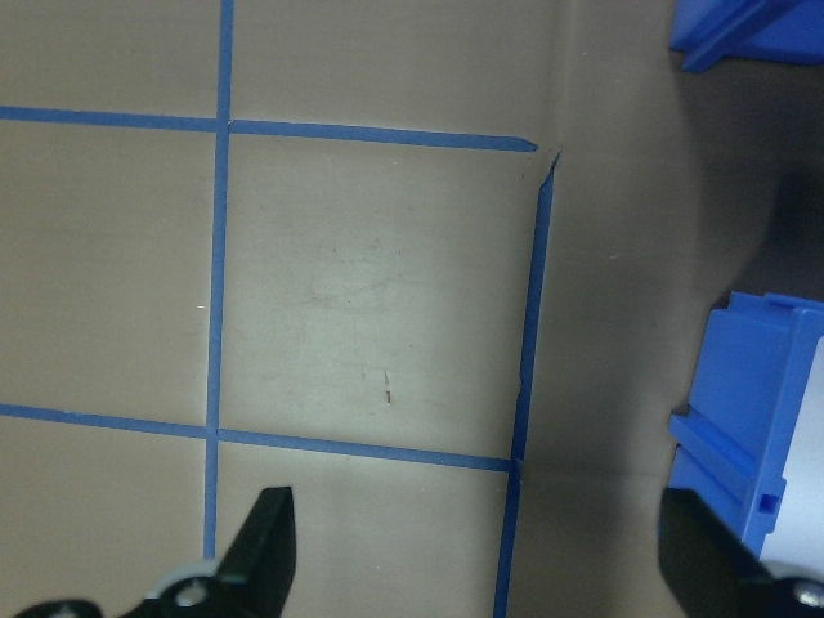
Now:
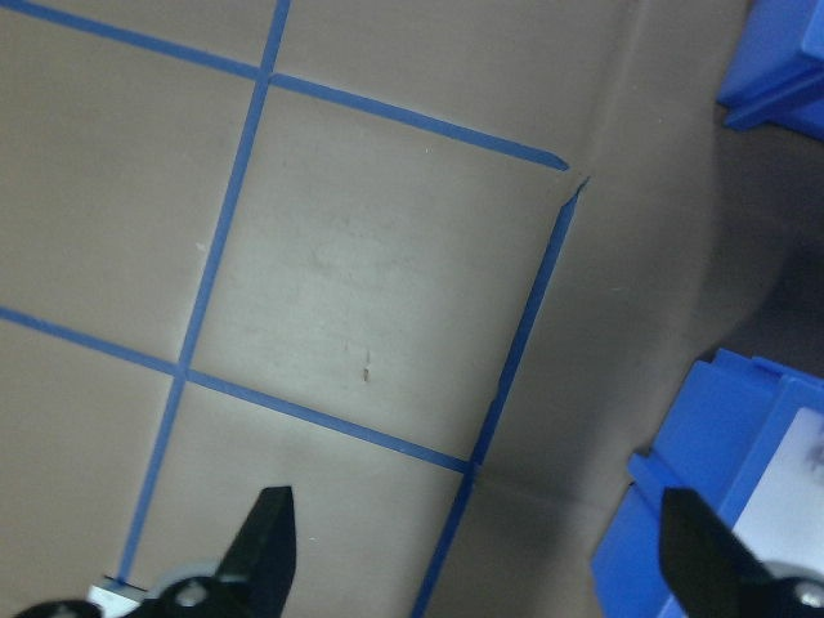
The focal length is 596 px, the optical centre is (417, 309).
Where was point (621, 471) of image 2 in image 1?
[664, 435]
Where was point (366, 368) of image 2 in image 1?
[387, 390]
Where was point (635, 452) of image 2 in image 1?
[673, 413]
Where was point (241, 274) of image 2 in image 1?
[246, 326]
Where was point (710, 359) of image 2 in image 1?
[724, 305]
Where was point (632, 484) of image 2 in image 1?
[678, 446]
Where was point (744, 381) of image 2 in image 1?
[761, 320]
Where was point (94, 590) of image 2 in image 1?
out of view
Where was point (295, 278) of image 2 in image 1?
[298, 318]
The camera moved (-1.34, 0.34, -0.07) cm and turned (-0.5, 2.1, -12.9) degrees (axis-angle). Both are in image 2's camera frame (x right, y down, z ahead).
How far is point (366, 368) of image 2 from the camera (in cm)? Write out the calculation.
Same point in image 1: (387, 390)
Lens distortion: small
Corrected for the turn = (387, 390) rotated by (0.5, -2.1, 12.9) degrees = (348, 374)
Parallax in x = 348 - 366 = -18 px
Pixels from centre = 348 - 417 = -69 px
Depth = (focal length · move right - pixels from centre · move ahead) / parallax = (596 · (-1.34) - (-69) · (-0.07)) / (-18) = (-798.64 - 4.83) / (-18) = -803.47 / (-18) = 44.6 cm
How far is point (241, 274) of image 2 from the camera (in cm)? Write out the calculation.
Same point in image 1: (246, 326)
Lens distortion: small
Corrected for the turn = (246, 326) rotated by (0.5, -2.1, 12.9) degrees = (223, 279)
Parallax in x = 223 - 241 = -18 px
Pixels from centre = 223 - 417 = -194 px
Depth = (focal length · move right - pixels from centre · move ahead) / parallax = (596 · (-1.34) - (-194) · (-0.07)) / (-18) = (-798.64 - 13.58) / (-18) = -812.22 / (-18) = 45.1 cm
